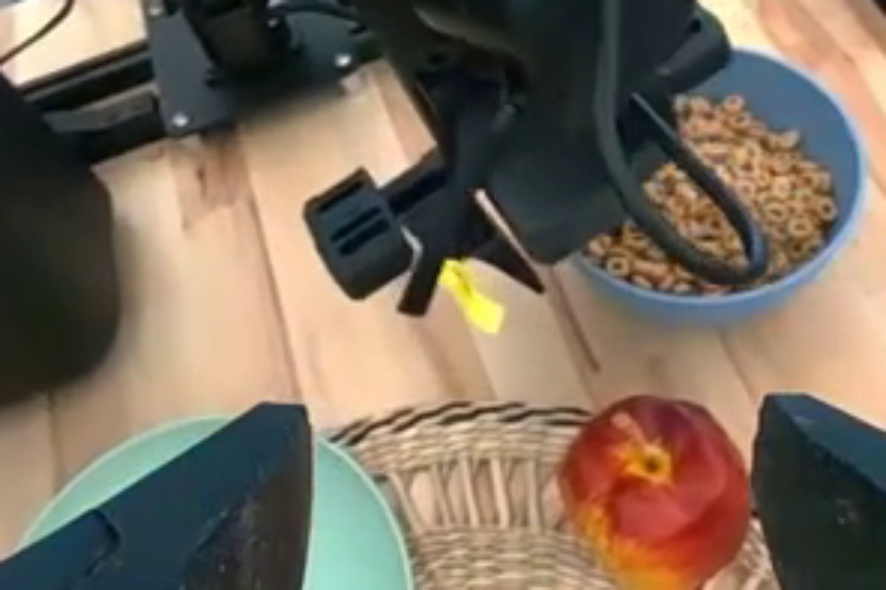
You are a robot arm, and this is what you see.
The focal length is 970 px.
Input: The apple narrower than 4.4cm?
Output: Nope
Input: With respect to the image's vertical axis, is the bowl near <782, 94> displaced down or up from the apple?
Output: Up
